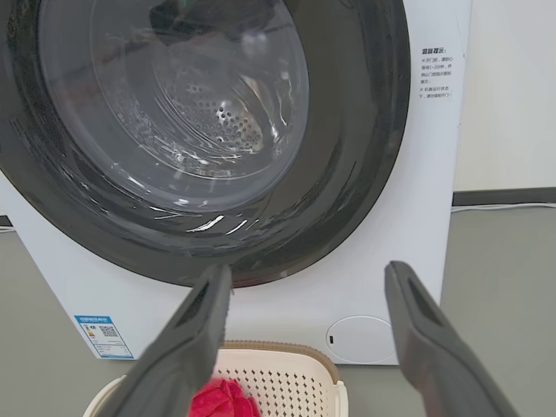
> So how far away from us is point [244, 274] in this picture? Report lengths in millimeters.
522 mm.
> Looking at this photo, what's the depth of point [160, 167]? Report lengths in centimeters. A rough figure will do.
54 cm.
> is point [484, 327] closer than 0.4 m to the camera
No.
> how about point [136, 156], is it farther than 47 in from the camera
No.
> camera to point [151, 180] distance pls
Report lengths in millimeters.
536 mm.
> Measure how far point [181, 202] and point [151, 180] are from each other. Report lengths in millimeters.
51 mm.
